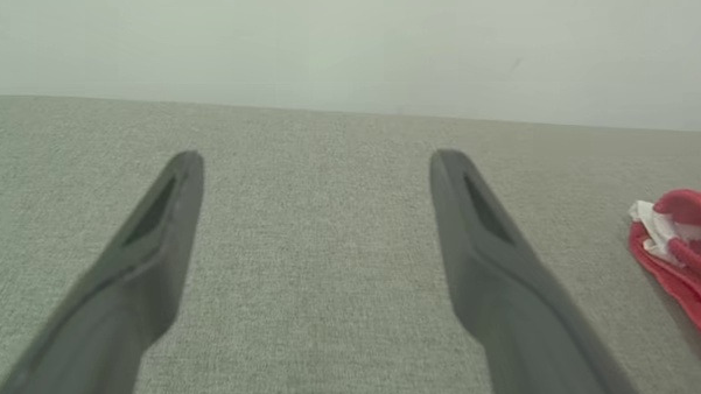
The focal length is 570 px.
Which is farther out, the surface at column 55, row 122 or the surface at column 64, row 209? surface at column 55, row 122
What distance separates the surface at column 81, row 132 from the camera? Answer in cm. Digits only. 37.7
Between the surface at column 77, row 325 and the surface at column 99, row 8, what's closest to the camera? surface at column 77, row 325
Is the surface at column 312, row 85 nearer than 100cm to the camera or not? Yes
